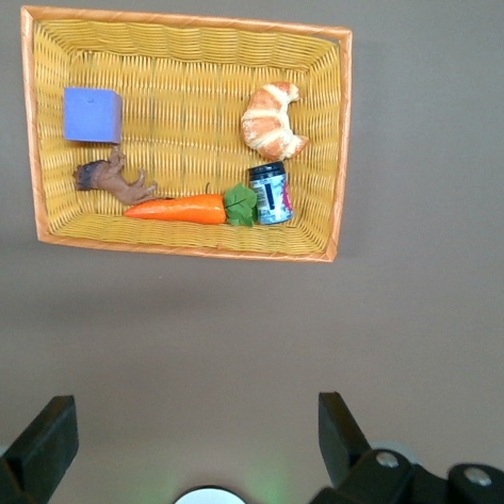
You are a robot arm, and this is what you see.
Fingertips to the purple block, what's the distance? Use a full sentence.
=> The Euclidean distance from the gripper fingertips to the purple block is 43.5 cm.
After going 70 cm forward, am I still short of the orange carrot?
=> no
Q: in the tool frame, how should the end effector translate to align with the brown toy located at x=101, y=174? Use a full sentence.
=> Depth aside, aligning with the brown toy located at x=101, y=174 needs a move of 15.1 cm to the left and 11.5 cm up.
Advance the TCP 67 cm along its approach direction: would it remain short of the brown toy located at x=101, y=174?
=> no
As viewed from the wrist camera, by how much is the orange carrot above or below the gripper's line? Use a full sentence.
=> From the hand camera's perspective, the orange carrot is offset from the gripper centerline by 7.0 cm up.
